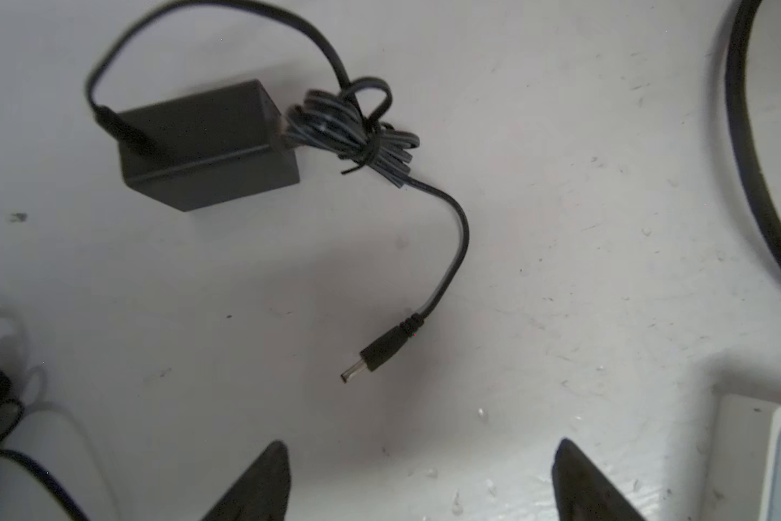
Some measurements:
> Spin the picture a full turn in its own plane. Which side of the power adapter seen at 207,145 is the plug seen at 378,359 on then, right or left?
Right
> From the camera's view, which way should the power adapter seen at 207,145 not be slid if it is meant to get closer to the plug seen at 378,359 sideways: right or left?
Left
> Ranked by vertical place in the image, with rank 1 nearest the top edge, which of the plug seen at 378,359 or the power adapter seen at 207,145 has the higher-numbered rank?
The plug
